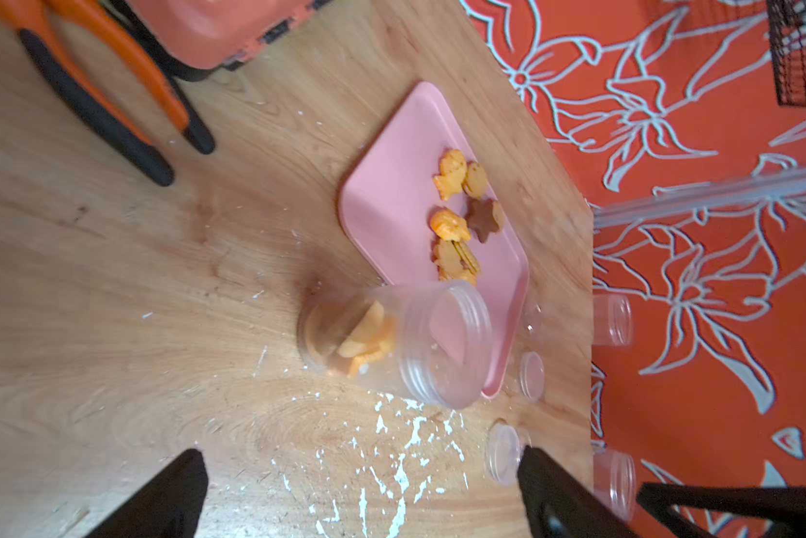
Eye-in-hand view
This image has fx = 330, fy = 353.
how far r the fingers from the tan cookie at column 477, row 180
a: 0.70 m b: 0.21 m c: 1.29 m d: 0.38 m
Answer:
d
How far should you strafe to line up with the pink tray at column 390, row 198?
a: 0.03 m to the left b: 0.03 m to the right
Answer:
b
In the camera's picture, would you move the gripper up or down to point at the pink tray?
a: up b: down
Answer:
a
Determine the axial distance between the fingertips and the pink tray.
a: 0.06 m b: 0.03 m c: 0.26 m d: 0.12 m
Answer:
c
